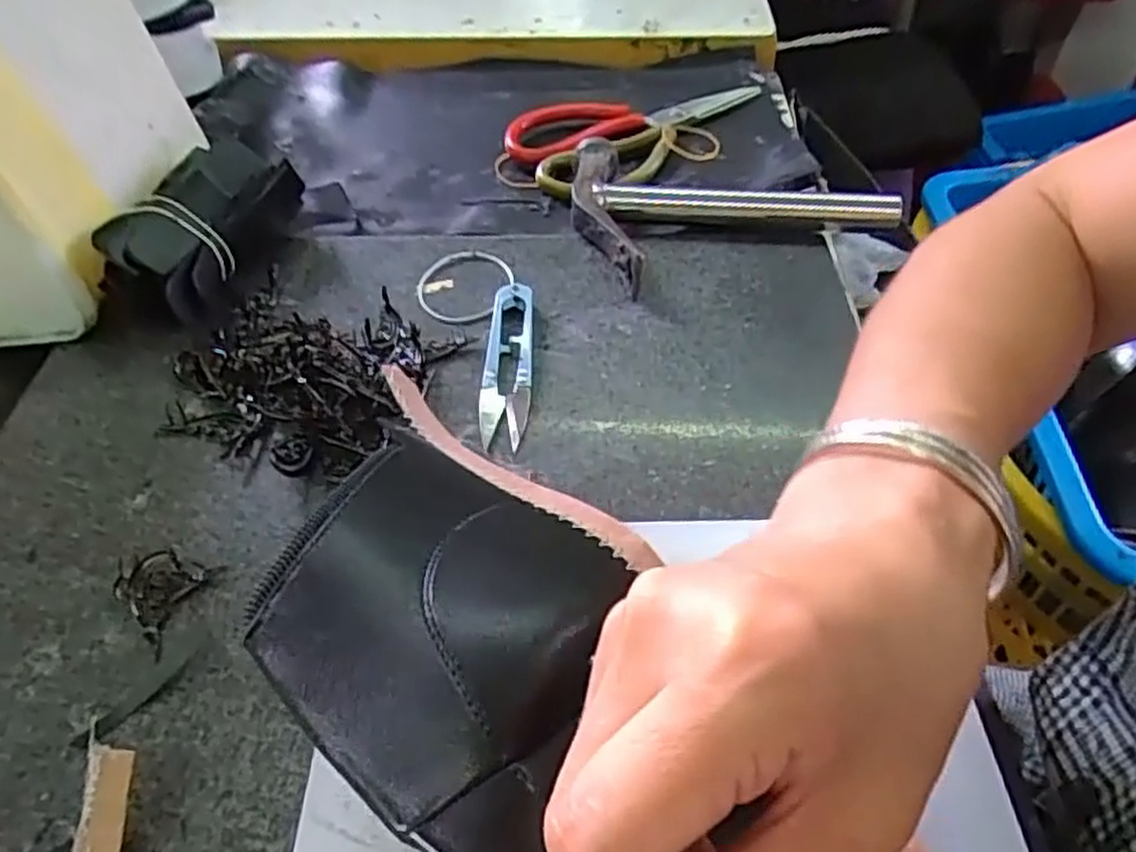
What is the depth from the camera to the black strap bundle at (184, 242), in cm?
41.4
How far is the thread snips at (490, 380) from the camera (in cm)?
37.8
